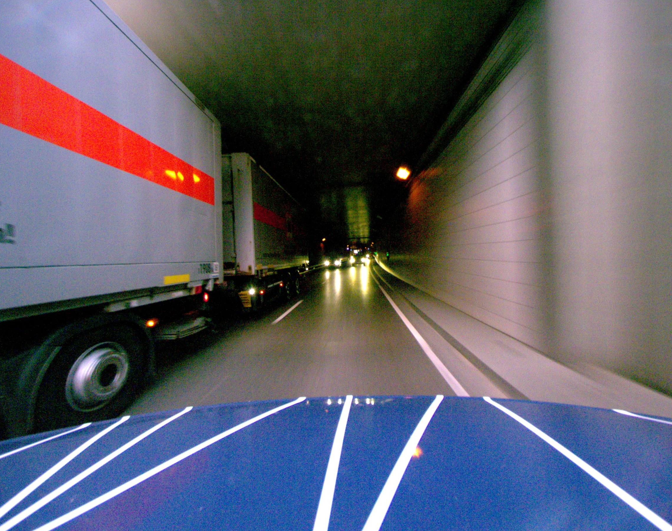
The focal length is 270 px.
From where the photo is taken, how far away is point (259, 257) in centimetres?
652

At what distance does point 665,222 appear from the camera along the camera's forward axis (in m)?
1.82

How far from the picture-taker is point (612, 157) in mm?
2180

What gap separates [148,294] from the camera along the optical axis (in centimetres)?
307

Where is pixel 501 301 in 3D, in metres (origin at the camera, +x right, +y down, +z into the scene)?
(2.70, 0.58, 4.21)

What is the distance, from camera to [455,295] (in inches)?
248

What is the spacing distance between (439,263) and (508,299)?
3395 mm

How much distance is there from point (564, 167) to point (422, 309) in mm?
4730

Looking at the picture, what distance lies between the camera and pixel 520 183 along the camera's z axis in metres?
3.46

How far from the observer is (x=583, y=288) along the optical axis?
2599 mm

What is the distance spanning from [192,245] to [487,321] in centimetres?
506

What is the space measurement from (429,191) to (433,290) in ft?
9.76

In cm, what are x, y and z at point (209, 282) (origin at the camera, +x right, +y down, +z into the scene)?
(-199, 28, 437)

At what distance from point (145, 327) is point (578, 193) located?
5.47 meters

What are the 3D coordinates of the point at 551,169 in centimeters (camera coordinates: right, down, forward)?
(245, -108, 289)

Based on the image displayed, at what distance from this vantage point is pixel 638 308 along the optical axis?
209cm

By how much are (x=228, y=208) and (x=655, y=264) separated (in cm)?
657

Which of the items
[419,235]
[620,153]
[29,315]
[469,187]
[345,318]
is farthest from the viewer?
[419,235]

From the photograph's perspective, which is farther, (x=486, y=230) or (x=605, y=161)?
(x=486, y=230)

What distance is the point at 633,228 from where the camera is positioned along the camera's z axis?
2069mm

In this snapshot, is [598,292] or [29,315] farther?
[598,292]

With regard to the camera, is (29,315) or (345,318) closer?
(29,315)

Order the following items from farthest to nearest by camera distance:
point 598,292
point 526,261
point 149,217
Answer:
point 526,261
point 149,217
point 598,292
